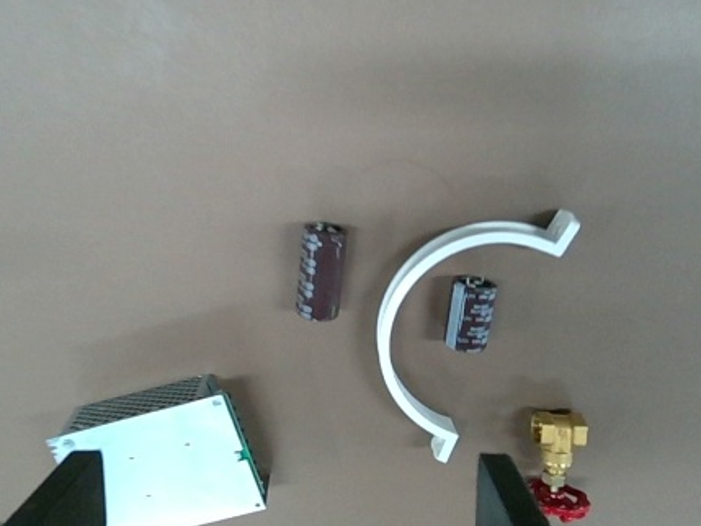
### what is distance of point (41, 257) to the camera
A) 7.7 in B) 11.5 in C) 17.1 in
C

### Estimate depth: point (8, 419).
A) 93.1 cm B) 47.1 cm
B

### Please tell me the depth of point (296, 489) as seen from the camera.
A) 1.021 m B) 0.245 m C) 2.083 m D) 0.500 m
D

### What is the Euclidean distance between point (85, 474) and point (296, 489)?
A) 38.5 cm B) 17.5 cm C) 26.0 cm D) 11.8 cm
A

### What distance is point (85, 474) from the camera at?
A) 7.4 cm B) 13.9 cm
B

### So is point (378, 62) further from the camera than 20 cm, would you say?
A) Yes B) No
A

